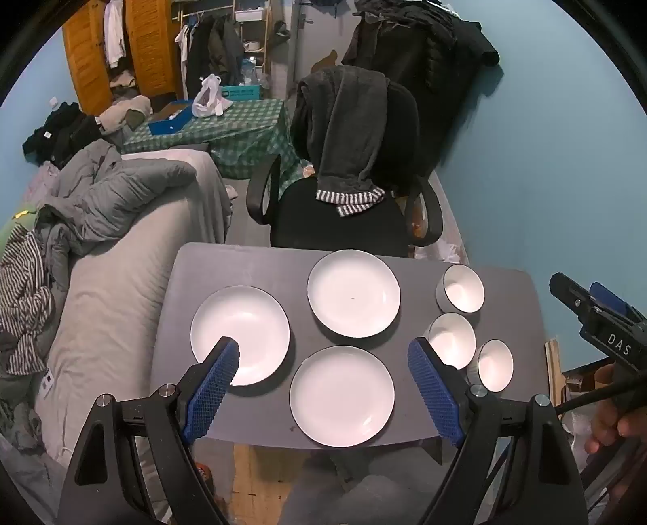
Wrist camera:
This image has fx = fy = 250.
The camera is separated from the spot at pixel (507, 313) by fifty centimetres.
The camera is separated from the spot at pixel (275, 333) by forty-one centimetres.
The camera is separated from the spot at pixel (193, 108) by one hundred eighteen centimetres.
